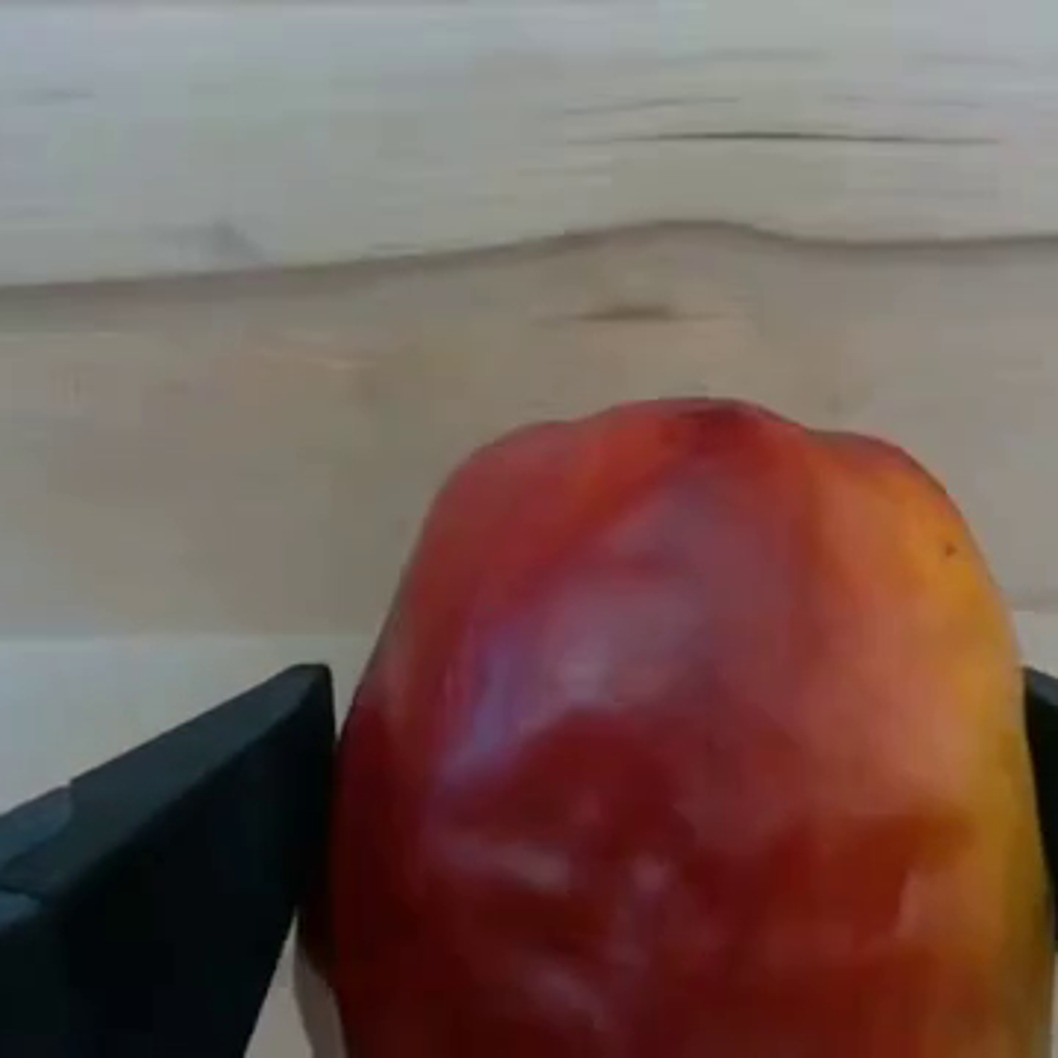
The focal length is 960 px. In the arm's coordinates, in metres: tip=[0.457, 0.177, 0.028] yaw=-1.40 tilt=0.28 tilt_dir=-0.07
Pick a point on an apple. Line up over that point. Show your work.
Apple: pixel (683, 794)
Spot straight below the gripper: (660, 705)
Offset right in the picture ~ -0.003 m
Offset up in the picture ~ 0.001 m
Picture right, in the arm's axes = (cos(yaw), sin(yaw)) = (cos(-1.40), sin(-1.40)) = (0.170, -0.985)
Picture up, in the arm's axes = (-sin(yaw), cos(yaw)) = (0.985, 0.170)
Move = offset right * picture right + offset up * picture up = -0.003 * (0.170, -0.985) + 0.001 * (0.985, 0.170) = (0.000, 0.003) m
Target = tip + move = (0.457, 0.177) + (0.000, 0.003) = (0.457, 0.180) m
Distance to move = sqrt(0.000**2 + 0.003**2) = 0.003 m
Already lined up (within 0.02 m)? 0.003 < 0.02, so yes
